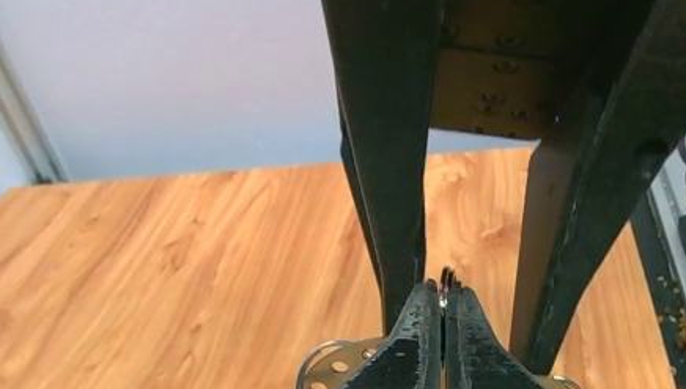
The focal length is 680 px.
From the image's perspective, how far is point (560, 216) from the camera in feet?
0.48

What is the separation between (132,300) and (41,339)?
3.03 inches

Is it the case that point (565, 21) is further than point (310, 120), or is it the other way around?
point (310, 120)

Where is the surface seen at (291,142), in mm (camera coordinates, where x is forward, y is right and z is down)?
(850, -58, -62)

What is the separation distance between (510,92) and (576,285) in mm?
51

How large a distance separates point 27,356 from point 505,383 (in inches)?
23.30

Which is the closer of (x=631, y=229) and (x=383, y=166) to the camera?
(x=383, y=166)

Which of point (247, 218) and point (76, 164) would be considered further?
point (76, 164)

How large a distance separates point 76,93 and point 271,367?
0.50 m

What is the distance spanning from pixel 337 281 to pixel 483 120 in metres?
0.42

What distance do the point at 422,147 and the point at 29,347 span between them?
56.2cm

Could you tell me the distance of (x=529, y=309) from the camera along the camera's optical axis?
163mm

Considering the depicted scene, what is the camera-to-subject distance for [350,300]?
570mm

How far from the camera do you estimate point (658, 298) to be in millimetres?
513

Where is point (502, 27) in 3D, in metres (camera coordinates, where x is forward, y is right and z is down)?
(0.144, 0.034, -0.036)

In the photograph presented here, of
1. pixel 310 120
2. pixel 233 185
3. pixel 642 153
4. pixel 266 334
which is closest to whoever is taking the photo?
pixel 642 153

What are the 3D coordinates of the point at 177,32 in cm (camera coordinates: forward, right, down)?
(80.3, -18.0, -18.0)

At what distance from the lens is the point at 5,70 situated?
2.834 feet

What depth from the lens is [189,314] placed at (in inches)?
23.72

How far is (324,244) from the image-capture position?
64.7 centimetres

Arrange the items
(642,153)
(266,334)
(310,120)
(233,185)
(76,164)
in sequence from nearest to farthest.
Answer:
(642,153) < (266,334) < (233,185) < (310,120) < (76,164)

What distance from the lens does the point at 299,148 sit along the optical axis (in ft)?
2.80

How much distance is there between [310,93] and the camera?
814 mm
